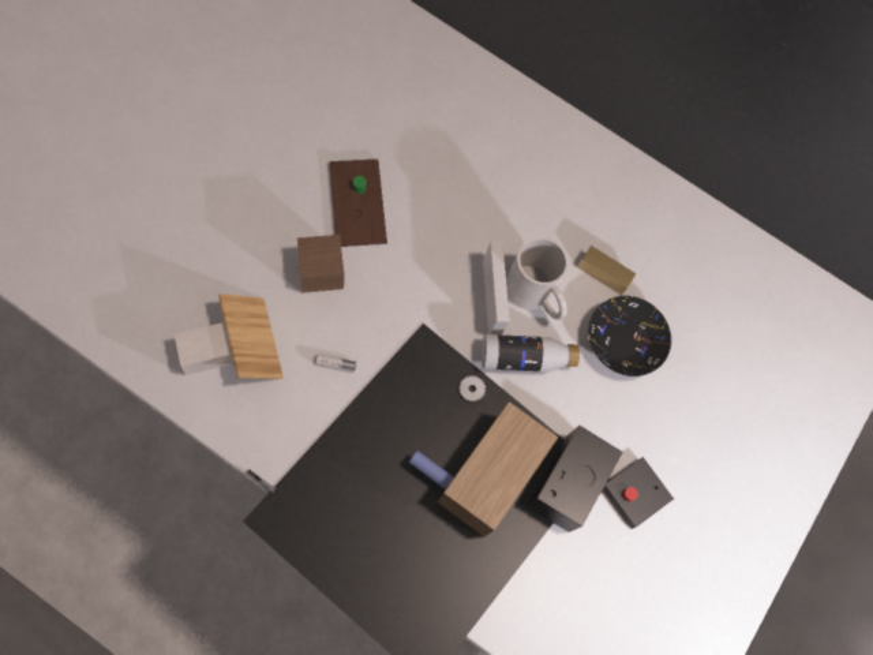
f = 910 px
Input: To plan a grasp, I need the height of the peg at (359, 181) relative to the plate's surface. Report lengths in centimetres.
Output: 1.7
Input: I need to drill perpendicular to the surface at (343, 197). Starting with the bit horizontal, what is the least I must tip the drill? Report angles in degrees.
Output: 90
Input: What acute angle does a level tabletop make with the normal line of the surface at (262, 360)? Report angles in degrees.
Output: 47
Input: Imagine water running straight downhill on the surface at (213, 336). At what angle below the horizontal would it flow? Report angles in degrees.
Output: 0
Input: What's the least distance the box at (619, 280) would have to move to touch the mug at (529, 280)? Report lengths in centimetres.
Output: 4.3
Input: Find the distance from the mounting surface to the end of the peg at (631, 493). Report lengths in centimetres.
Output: 1.1
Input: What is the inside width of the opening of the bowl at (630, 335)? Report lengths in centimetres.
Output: 11.0
